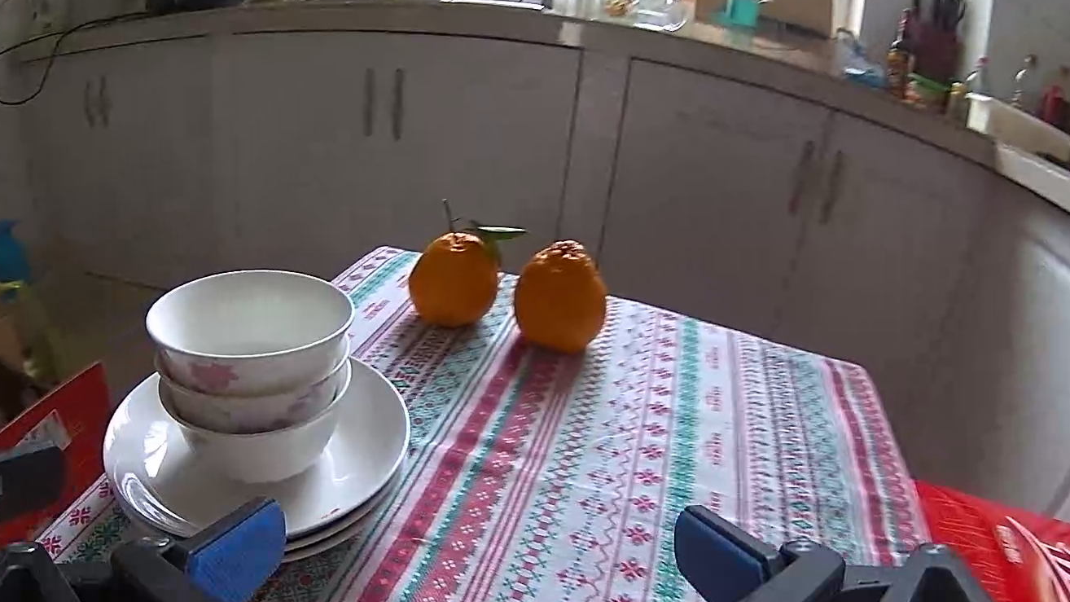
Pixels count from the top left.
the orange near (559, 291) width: 7.6 cm
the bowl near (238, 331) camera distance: 32.9 cm
